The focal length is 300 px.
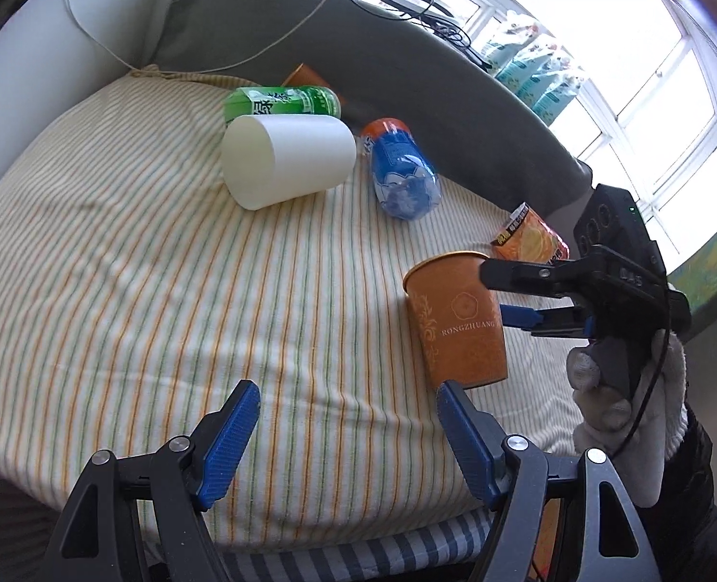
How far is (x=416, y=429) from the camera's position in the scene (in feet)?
0.557

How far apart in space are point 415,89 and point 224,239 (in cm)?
37.0

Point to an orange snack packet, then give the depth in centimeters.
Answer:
[530,239], 33.3 centimeters

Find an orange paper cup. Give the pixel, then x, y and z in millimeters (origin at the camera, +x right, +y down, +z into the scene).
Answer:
[456, 318], at (60, 17, 174)

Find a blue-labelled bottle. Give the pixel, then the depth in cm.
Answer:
[403, 174], 25.8 cm

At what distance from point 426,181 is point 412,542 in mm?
312

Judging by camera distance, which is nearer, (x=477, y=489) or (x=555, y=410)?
(x=477, y=489)

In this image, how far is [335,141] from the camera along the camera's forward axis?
0.212 metres

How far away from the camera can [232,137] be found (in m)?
0.184

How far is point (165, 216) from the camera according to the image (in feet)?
0.554

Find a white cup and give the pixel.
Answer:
[287,160]

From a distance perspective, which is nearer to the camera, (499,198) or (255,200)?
(255,200)

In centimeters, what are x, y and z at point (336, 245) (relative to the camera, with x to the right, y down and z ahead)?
(-1.8, -3.7, 23.5)

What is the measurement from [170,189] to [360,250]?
0.162 metres

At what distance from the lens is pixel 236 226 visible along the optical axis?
0.643ft

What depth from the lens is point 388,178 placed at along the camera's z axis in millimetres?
264

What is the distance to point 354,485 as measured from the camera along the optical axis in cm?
13.6

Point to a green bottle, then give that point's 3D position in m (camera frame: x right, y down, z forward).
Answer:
[282,102], at (-0.069, -0.180, 0.233)

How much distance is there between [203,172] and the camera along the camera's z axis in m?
0.208

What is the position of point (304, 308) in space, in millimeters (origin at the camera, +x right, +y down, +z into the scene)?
(-34, 11, 186)

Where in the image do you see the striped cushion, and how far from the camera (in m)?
(162,256), 0.155 m

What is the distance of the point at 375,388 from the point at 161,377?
0.124 metres

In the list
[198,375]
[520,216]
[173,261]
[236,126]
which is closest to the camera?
[198,375]
